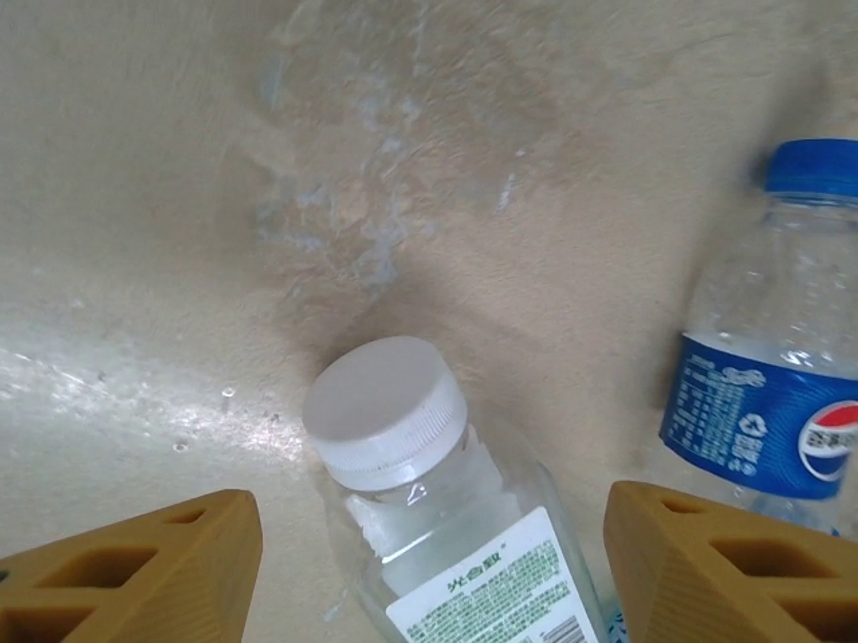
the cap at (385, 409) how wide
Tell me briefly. About 3.7 centimetres across.
